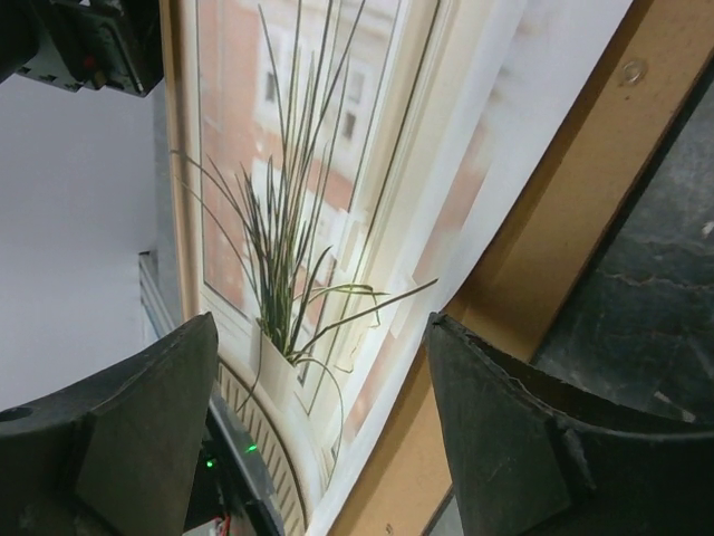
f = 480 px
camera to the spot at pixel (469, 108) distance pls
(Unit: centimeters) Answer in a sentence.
The z-distance from the camera to the spot at pixel (469, 108) is 14.2 cm.
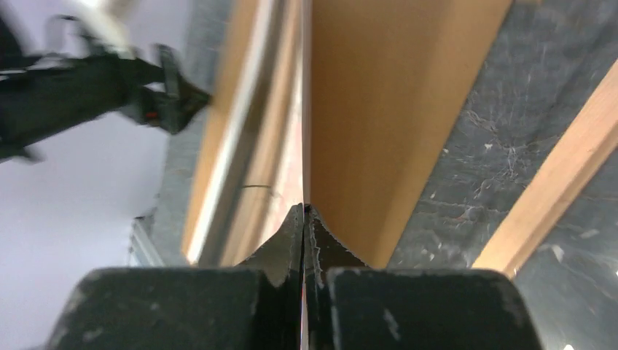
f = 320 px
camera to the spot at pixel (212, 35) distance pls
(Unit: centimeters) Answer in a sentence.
The z-distance from the camera to the spot at pixel (212, 35) is 42.2 cm.
